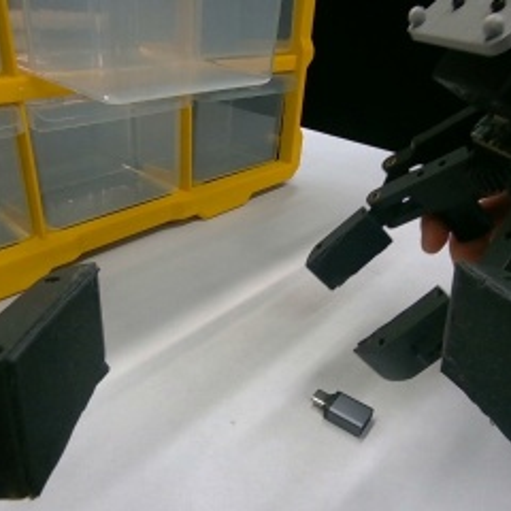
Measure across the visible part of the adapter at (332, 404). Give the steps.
Real size ≈ 2.8 cm
Opposite edges: (313, 393), (369, 425)
Size in the image = √((369 − 313)² + (425 − 393)²) = 64 px
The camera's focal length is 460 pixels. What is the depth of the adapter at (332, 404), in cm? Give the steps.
Depth = focal length × real size ÷ size in the image = 460 × 2.8 ÷ 64 = 20.1 cm
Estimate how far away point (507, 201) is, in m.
0.21
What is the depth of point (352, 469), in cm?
19.2
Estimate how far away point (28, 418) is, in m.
0.07
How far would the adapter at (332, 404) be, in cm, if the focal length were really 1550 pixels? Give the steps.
Depth = focal length × real size ÷ size in the image = 1550 × 2.8 ÷ 64 = 67.8 cm
